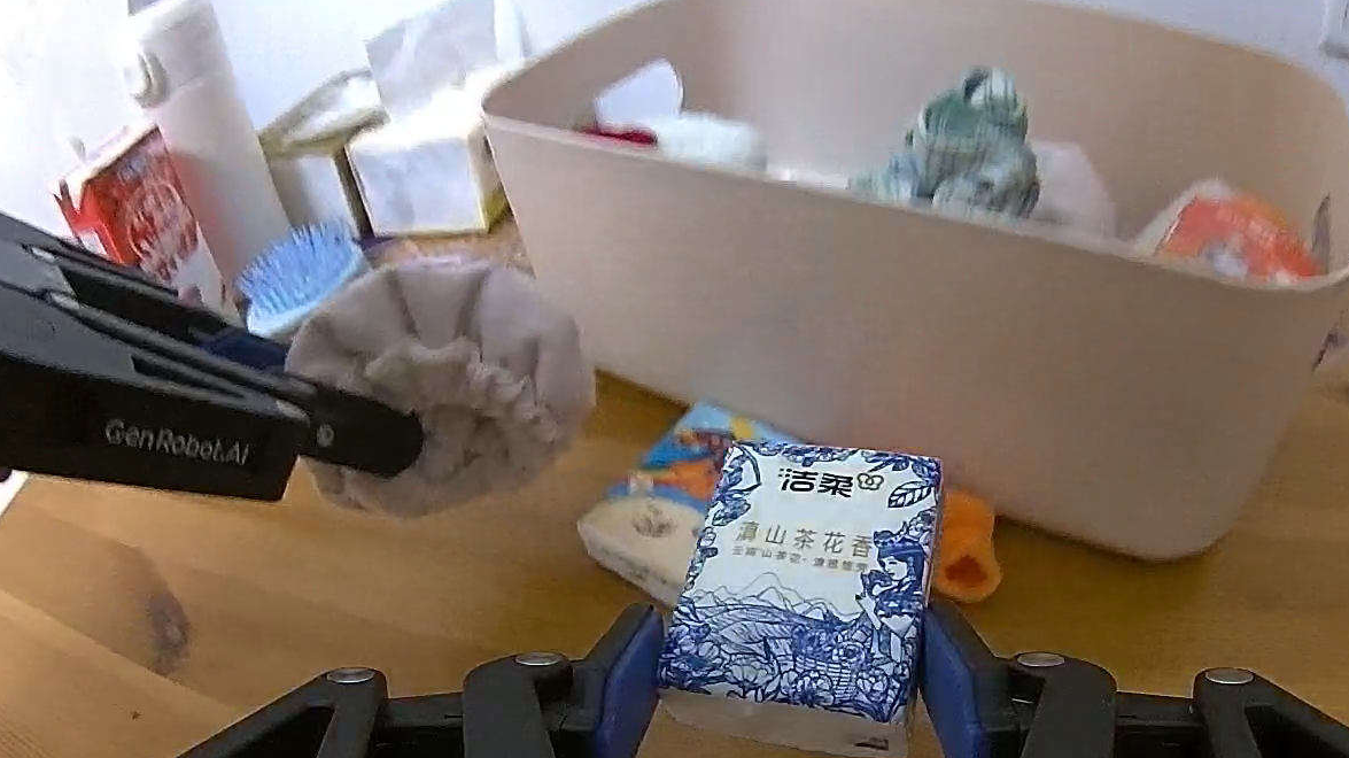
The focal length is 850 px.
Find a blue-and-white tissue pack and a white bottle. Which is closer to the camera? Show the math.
Blue-and-white tissue pack: at (808, 579), depth: about 12.4 cm
White bottle: at (187, 125), depth: about 31.7 cm
Compare the depths: 12.4 < 31.7
Closer: blue-and-white tissue pack
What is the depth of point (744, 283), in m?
0.24
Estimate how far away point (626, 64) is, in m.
0.33
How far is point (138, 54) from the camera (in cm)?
28.9
